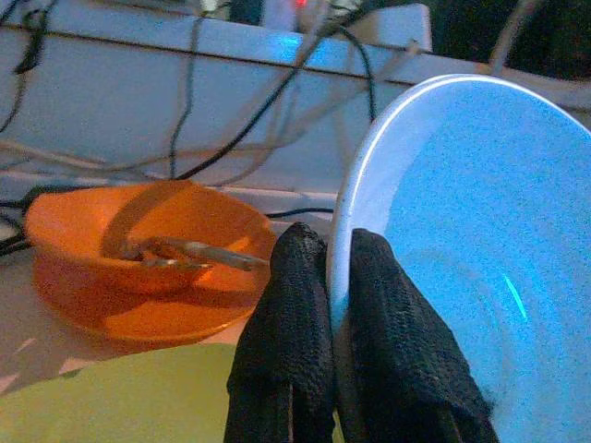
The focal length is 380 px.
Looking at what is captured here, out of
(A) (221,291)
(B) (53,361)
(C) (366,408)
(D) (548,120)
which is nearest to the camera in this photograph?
(C) (366,408)

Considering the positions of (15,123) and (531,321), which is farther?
(15,123)

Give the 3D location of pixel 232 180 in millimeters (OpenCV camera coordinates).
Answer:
(-86, -58, 491)

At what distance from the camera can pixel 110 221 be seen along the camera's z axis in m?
0.361

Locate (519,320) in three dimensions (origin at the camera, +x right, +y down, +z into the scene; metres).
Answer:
(0.095, 0.041, 0.161)

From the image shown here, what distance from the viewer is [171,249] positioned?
30.8cm

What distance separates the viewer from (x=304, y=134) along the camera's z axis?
473 millimetres

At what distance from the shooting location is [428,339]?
6.0 centimetres

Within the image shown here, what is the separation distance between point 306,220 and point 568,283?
0.370 metres

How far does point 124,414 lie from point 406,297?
0.688ft

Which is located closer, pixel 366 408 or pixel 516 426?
pixel 366 408

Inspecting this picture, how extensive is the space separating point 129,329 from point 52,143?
10.98 inches

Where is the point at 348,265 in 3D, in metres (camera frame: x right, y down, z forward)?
(0.010, 0.008, 0.075)

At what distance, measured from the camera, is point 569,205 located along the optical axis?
0.151m

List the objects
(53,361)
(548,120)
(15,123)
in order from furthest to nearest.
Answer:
(15,123)
(53,361)
(548,120)

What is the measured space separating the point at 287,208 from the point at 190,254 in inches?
9.33

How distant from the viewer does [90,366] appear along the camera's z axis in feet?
0.775

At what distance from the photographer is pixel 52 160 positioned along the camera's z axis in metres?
0.430

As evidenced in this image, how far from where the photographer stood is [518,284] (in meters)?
0.163

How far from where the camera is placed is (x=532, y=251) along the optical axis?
16.1cm

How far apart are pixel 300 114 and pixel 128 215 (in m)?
0.229

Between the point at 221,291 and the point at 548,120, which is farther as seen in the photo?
the point at 221,291

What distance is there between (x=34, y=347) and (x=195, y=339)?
108mm
